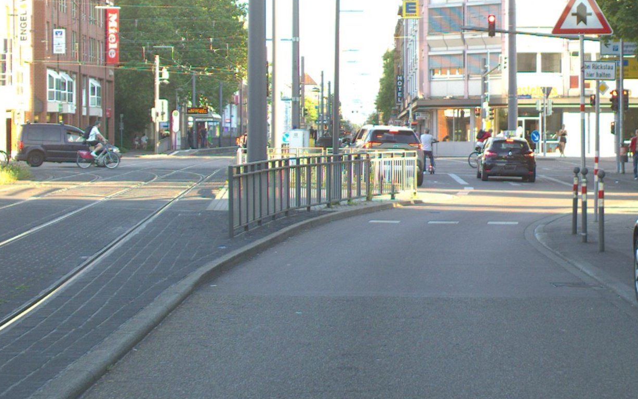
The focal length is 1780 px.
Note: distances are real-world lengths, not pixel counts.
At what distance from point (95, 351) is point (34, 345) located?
48cm

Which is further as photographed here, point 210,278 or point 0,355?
point 210,278

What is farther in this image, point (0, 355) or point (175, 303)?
point (175, 303)

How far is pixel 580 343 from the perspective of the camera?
1320 centimetres

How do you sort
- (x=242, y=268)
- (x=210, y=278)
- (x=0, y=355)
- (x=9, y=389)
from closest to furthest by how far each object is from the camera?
(x=9, y=389) < (x=0, y=355) < (x=210, y=278) < (x=242, y=268)

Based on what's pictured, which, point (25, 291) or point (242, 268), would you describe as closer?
point (25, 291)

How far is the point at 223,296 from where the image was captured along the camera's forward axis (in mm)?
16477

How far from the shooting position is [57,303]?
1530cm

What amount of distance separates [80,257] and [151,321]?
7.07 meters

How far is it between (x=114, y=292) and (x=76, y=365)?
5.04m

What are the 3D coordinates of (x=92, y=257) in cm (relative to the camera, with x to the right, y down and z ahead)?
(-260, 66, 2062)

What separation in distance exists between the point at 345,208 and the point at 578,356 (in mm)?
19334

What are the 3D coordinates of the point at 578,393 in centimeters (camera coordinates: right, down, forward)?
(154, 115, 1056)

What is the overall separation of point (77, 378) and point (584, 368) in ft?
11.1

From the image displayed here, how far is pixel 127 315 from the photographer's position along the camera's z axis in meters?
14.1

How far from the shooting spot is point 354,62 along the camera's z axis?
33.2 m

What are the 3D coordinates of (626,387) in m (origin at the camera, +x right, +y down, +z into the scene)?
(1.88, 1.14, 10.86)

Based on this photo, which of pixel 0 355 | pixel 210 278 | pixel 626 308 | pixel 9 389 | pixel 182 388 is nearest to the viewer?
pixel 9 389

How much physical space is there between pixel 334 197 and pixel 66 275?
13716 mm

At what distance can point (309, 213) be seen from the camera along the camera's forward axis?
29956mm

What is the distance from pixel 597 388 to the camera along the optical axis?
35.9 ft

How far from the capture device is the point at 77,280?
57.2ft

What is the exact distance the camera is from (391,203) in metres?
33.7
